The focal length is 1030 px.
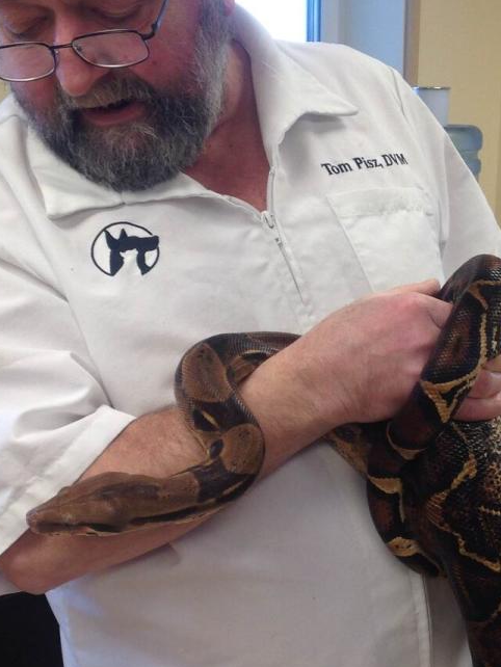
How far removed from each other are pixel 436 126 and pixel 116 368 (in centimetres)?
68

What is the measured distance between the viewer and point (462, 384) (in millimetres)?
1196

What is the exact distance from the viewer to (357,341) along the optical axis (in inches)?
45.1

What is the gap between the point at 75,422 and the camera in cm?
117

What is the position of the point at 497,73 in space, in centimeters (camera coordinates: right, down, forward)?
(96, -101, 408)

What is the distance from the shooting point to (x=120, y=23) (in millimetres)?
1277

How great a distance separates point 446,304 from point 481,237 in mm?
434

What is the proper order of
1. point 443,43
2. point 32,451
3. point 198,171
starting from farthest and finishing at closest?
point 443,43
point 198,171
point 32,451

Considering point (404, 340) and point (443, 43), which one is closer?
point (404, 340)

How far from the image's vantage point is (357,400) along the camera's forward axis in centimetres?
115

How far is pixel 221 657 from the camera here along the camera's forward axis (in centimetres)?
124

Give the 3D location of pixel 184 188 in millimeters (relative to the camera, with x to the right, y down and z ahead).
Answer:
(-82, -181, 1312)

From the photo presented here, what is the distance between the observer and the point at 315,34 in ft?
13.2

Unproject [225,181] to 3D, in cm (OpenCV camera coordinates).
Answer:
(-3, -20, 141)

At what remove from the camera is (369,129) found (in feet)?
4.96

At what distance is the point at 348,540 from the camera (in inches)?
50.4

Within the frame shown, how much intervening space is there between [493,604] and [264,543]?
0.32 meters

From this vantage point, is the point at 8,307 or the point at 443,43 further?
the point at 443,43

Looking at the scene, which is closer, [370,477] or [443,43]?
[370,477]

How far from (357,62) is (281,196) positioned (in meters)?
0.36

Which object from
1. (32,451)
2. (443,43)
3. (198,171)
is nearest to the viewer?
(32,451)

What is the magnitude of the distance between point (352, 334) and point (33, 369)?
36cm

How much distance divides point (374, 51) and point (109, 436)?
300 cm
